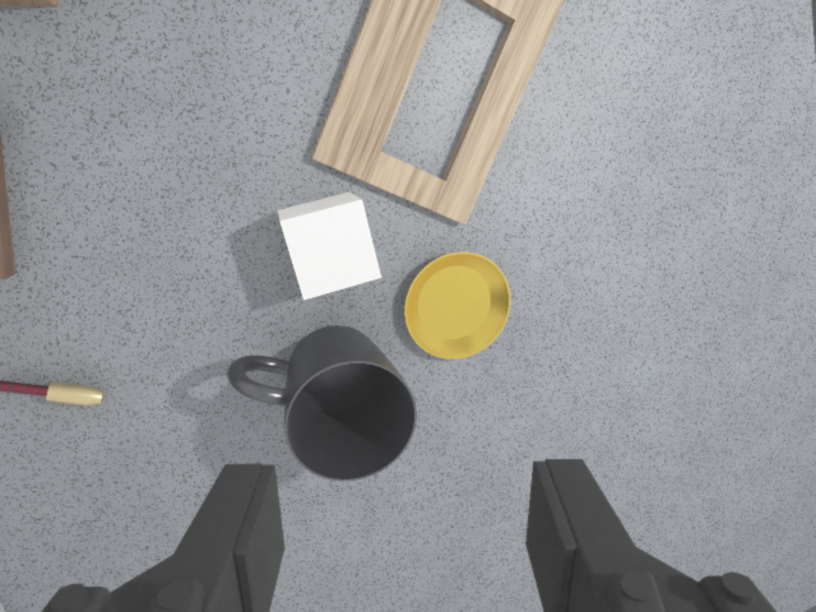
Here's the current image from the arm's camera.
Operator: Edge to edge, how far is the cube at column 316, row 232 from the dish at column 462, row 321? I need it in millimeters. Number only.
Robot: 32
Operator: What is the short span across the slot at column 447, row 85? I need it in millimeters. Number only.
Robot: 48
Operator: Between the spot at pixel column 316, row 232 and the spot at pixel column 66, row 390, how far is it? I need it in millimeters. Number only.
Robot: 188
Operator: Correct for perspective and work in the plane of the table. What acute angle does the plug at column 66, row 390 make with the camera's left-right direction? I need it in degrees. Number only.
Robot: 15
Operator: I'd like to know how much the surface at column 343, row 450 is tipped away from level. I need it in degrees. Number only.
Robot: 86
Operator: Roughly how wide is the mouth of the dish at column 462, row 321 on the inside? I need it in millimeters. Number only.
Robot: 77
